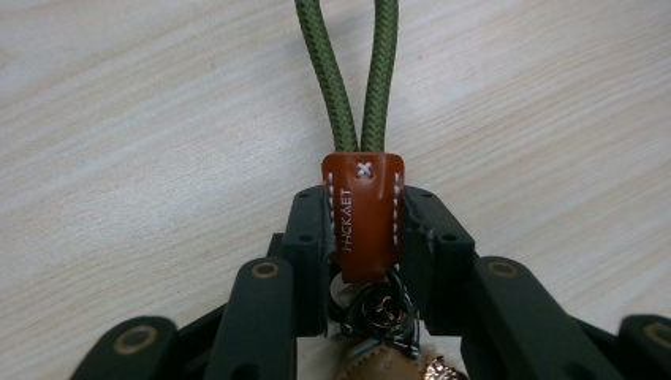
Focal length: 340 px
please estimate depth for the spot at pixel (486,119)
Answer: about 13 centimeters
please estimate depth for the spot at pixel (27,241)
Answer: about 11 centimeters
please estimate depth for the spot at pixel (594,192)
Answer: about 13 centimeters
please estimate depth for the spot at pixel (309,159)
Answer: about 12 centimeters
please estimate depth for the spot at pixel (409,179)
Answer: about 12 centimeters
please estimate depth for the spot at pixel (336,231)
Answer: about 9 centimeters
